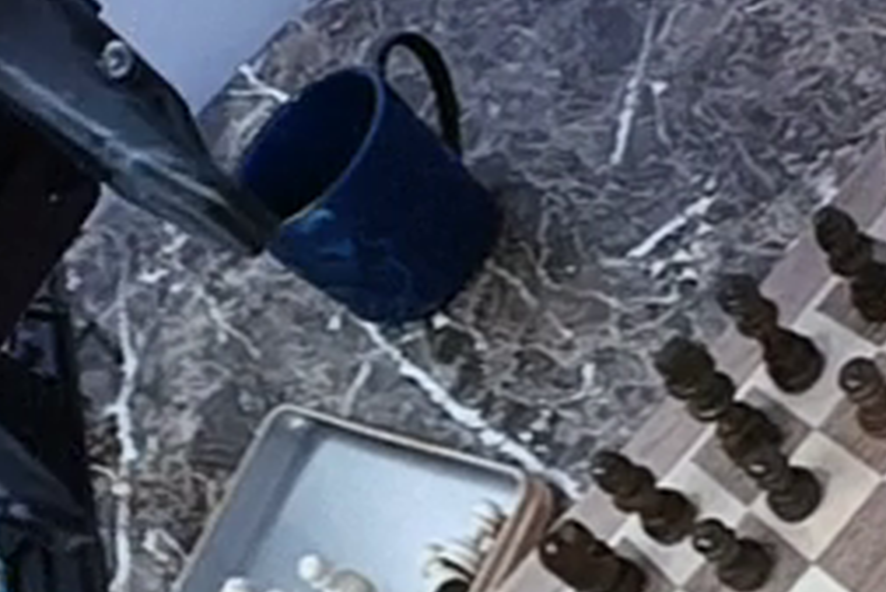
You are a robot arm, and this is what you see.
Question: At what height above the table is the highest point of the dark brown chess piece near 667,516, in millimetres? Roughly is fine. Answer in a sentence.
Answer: Its top is 63 mm up.

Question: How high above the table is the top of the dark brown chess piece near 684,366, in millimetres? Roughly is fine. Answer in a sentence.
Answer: It reaches 76 mm.

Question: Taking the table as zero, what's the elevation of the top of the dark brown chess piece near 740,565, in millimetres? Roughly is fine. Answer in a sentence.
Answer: It reaches 38 mm.

